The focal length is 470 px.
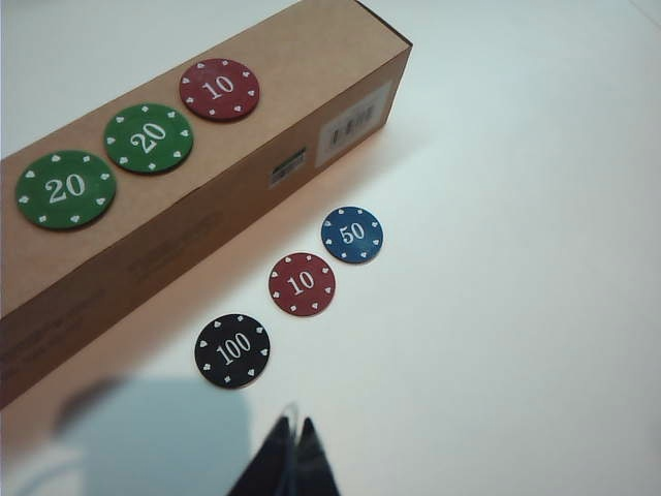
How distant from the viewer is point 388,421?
0.248 meters

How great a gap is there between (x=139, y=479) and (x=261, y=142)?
0.168m

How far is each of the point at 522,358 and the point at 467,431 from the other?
0.056 metres

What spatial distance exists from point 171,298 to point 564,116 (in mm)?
311

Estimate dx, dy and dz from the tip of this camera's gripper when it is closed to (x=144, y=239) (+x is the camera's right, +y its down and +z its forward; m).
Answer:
(-0.077, -0.042, 0.113)

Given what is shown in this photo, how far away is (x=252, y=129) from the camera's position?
22.9 centimetres

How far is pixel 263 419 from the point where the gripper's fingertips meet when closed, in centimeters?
15.4

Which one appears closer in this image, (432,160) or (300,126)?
(300,126)

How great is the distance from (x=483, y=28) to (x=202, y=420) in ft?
1.180

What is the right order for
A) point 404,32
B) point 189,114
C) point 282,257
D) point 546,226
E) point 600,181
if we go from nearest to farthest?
point 189,114 < point 282,257 < point 546,226 < point 600,181 < point 404,32

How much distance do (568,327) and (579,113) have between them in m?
0.178

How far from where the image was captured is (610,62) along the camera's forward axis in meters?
0.396

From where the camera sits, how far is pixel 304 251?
11.01 inches

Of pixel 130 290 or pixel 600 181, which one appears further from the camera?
pixel 600 181

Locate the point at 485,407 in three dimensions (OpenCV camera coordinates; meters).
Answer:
(0.081, 0.087, 0.259)

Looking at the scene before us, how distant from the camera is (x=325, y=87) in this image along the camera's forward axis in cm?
24.8

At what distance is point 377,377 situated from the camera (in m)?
0.256

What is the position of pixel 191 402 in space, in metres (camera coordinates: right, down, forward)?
(-0.074, 0.077, 0.236)

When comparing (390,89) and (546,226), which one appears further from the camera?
(546,226)

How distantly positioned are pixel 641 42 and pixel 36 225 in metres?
0.482

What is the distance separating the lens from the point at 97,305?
21.9 centimetres

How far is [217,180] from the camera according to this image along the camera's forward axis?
21.8cm

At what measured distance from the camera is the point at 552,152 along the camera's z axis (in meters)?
0.344

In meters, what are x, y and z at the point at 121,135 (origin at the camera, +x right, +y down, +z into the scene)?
(-0.098, -0.051, 0.212)

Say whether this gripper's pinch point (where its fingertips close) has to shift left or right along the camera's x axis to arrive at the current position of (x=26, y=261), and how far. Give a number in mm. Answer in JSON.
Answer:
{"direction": "left", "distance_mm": 114}

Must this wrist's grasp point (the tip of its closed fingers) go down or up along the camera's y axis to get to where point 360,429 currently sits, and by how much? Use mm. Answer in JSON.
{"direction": "down", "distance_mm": 56}

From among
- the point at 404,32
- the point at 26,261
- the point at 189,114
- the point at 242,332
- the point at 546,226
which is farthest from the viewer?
the point at 404,32
